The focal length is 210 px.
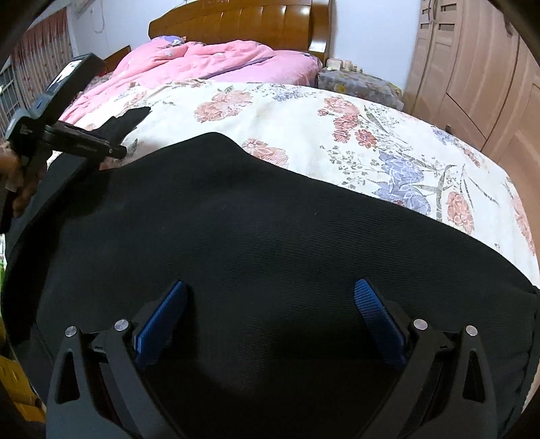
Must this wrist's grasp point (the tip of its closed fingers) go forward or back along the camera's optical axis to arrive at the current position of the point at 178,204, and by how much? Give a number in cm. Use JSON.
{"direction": "forward", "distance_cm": 3.3}

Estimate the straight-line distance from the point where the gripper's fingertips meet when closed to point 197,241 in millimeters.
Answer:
58

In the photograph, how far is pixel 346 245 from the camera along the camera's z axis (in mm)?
130

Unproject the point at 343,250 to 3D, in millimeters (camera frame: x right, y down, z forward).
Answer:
(47, 16, 128)

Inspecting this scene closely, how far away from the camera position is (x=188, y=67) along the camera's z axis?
0.72 meters

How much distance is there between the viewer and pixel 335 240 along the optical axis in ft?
0.43

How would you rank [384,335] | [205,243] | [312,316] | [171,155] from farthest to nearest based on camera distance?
[171,155], [205,243], [312,316], [384,335]

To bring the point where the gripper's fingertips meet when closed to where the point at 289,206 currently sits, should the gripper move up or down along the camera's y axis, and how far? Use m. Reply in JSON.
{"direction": "up", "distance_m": 0.049}

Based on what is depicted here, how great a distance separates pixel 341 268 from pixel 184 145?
189 millimetres

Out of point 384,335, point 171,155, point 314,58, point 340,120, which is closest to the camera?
point 384,335

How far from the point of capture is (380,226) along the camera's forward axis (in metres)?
0.14

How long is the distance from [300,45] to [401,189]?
1.47 m

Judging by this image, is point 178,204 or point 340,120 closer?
point 178,204

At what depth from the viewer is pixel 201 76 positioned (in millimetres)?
682

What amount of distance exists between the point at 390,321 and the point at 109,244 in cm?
20.9

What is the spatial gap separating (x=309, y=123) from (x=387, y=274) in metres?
0.20

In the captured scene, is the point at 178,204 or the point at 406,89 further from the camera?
the point at 406,89

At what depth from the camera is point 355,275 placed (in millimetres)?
122

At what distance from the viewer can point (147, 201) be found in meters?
0.17

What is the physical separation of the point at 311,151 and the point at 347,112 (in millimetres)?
119

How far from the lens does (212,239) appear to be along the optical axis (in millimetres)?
140

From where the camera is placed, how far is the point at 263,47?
3.041 ft

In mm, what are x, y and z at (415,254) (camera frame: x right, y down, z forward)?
(105, 22, 124)

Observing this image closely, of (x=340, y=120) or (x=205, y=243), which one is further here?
(x=340, y=120)

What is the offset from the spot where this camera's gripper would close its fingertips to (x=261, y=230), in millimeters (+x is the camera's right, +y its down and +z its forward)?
(-7, -32, 10)

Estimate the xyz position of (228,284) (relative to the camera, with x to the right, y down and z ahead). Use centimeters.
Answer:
(-2.6, 3.7, 12.5)

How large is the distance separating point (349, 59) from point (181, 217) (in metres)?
1.70
